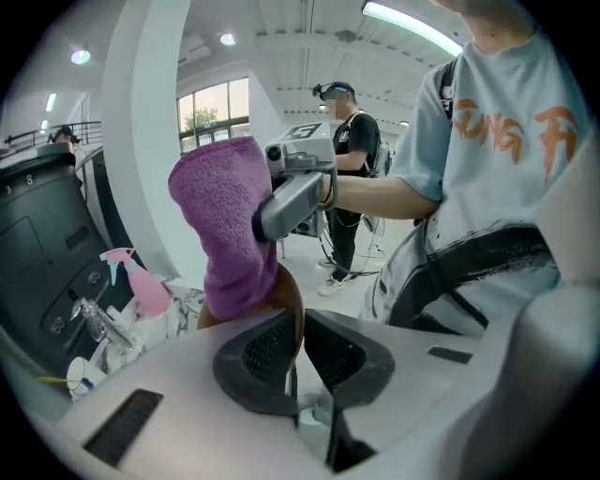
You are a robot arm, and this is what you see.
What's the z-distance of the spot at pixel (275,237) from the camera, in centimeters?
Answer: It's roughly 10 centimeters from the lens.
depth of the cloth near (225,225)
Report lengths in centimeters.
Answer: 7 centimeters or so.
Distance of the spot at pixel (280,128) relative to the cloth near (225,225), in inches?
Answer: It's about 174 inches.
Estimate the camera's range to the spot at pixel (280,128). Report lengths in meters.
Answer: Approximately 3.27 meters.
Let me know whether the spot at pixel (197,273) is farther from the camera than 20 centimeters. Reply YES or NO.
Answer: YES
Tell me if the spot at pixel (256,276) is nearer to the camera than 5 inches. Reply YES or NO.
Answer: YES
